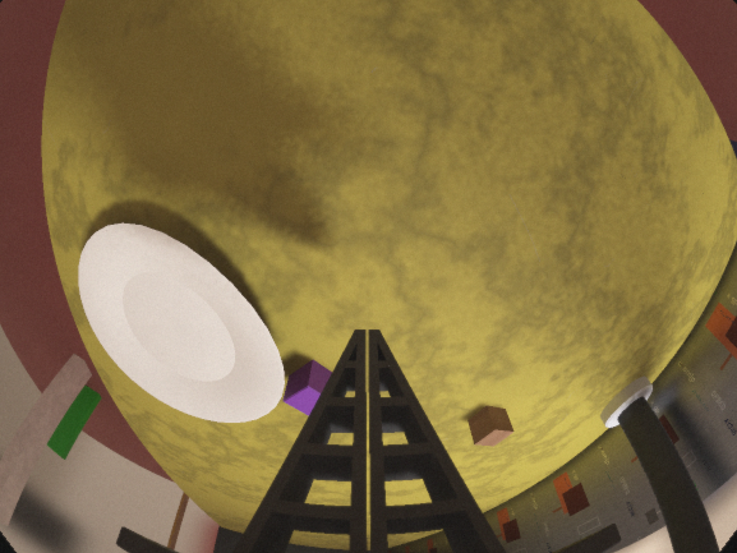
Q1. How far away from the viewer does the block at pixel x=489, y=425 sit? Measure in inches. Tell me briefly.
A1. It's roughly 8.0 in from the lens.

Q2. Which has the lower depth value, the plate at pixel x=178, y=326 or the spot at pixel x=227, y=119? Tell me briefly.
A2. The spot at pixel x=227, y=119, I think.

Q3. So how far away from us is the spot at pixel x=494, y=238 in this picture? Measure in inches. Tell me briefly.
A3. Around 5.5 in.

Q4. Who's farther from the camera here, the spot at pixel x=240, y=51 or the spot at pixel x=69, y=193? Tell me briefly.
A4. The spot at pixel x=69, y=193, I'd say.

